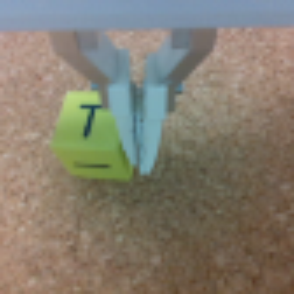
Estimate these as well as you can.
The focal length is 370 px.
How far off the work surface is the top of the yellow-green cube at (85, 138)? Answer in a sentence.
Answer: Measured up from the work surface, the highest point of the yellow-green cube at (85, 138) is at 4.7 centimeters.
